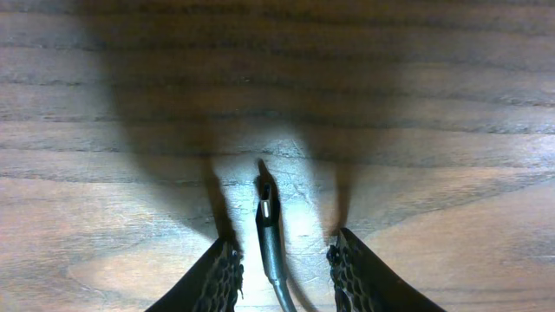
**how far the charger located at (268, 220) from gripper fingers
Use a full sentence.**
The charger located at (268, 220) lies roughly 0.7 in from the fingertips.

